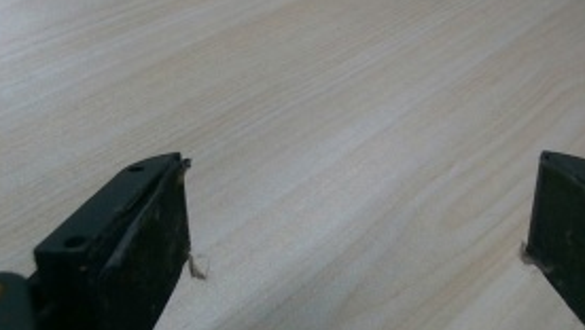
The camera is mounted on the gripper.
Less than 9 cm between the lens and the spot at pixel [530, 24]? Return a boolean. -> False
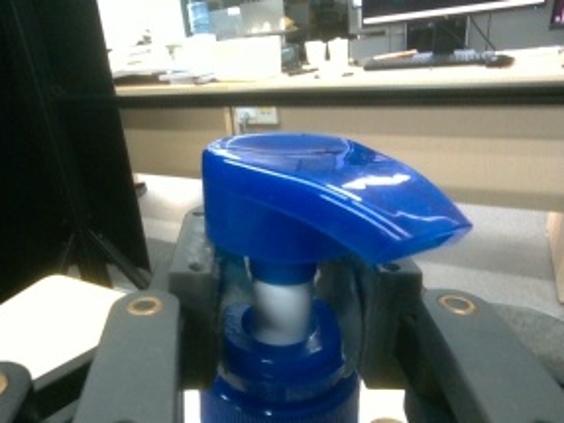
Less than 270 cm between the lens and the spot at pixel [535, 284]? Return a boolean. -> True
